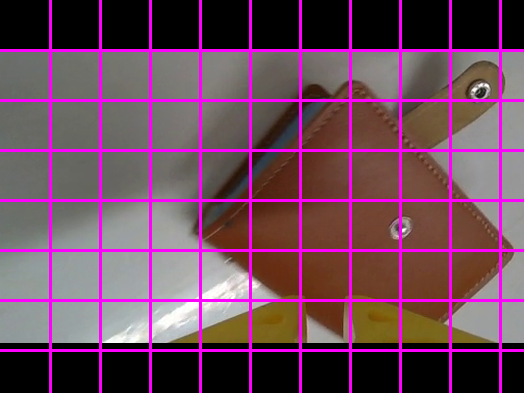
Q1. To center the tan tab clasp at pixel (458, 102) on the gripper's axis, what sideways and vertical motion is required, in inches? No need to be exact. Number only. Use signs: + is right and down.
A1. 2, -1

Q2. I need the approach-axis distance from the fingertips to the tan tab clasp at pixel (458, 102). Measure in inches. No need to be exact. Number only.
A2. 4

